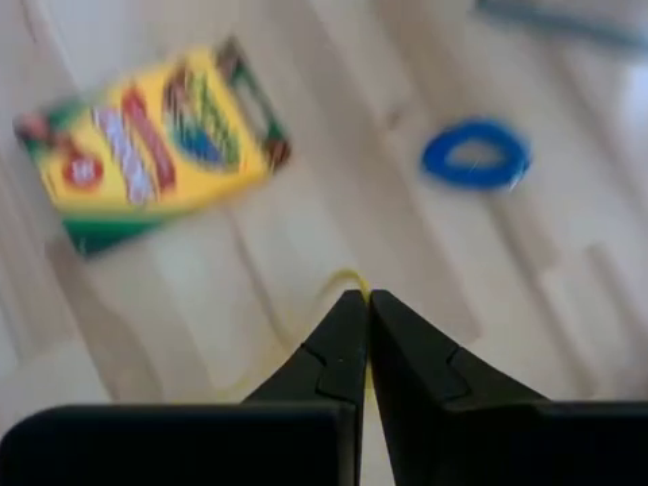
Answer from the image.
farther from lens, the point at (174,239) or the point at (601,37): point at (601,37)
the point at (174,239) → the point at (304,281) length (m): 0.070
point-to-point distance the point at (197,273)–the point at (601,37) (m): 0.287
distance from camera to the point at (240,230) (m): 0.232
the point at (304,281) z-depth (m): 0.234
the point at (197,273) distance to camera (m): 0.227
